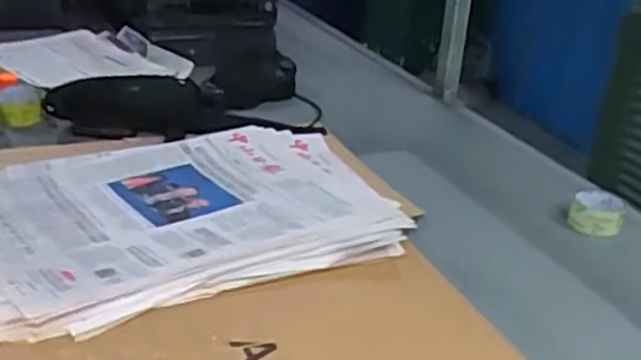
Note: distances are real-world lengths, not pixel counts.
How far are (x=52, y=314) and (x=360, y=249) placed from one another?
416 millimetres

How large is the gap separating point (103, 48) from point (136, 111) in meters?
0.456

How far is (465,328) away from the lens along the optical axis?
2.900 feet

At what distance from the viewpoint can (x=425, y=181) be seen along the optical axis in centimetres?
133.1

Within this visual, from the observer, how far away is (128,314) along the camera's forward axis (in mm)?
857

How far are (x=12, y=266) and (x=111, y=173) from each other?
28.7 cm

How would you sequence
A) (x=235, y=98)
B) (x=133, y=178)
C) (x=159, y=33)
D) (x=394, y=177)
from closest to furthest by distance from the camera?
(x=133, y=178) → (x=394, y=177) → (x=235, y=98) → (x=159, y=33)

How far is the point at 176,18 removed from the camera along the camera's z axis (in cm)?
165.9

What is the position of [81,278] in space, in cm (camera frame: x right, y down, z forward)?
(-29.0, 12.0, 89.8)

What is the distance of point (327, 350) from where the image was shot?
834 millimetres

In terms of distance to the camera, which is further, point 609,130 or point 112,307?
point 609,130

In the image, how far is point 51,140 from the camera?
134.1 cm

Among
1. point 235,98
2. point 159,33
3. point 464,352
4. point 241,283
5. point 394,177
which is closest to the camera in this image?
point 464,352

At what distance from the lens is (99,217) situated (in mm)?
1058

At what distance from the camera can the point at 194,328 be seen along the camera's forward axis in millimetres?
851

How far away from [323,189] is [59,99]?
50.2 cm

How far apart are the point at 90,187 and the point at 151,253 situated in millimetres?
217

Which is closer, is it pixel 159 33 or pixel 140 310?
pixel 140 310

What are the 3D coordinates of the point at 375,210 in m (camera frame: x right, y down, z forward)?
(0.085, 0.047, 1.132)

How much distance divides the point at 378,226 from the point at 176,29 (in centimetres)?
84.2

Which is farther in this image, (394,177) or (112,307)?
(394,177)

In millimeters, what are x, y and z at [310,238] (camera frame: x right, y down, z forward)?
(-15, 85, 1053)

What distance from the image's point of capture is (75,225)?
1025 mm
